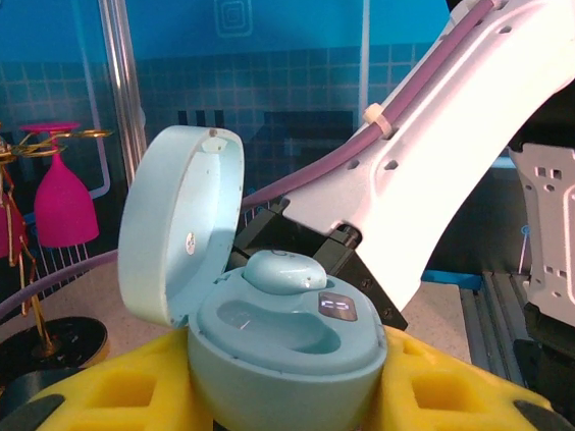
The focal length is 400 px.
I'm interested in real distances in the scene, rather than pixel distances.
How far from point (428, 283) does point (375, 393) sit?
67.8cm

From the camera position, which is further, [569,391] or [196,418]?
[569,391]

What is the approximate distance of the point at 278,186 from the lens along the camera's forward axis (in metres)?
0.186

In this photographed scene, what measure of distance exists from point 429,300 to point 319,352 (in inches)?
25.07

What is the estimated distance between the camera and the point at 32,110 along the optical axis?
0.655 m

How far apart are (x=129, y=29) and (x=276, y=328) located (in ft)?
2.898

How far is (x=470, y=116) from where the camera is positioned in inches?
6.73

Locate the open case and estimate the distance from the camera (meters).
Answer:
(291, 358), 0.064 meters

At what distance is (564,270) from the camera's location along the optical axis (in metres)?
0.330

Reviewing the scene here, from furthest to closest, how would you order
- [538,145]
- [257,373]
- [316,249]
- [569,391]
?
[569,391] > [538,145] > [316,249] > [257,373]

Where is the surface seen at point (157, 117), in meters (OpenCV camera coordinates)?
(-0.281, -0.211, 0.846)

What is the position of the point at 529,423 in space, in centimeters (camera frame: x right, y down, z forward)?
(3.8, 3.3, 6.3)

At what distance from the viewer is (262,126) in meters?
0.784

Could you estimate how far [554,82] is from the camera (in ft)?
0.634

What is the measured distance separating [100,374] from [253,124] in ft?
2.445

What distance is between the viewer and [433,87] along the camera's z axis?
17.8 centimetres

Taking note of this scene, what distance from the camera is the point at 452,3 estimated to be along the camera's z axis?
0.792 ft

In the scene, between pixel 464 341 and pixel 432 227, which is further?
pixel 464 341
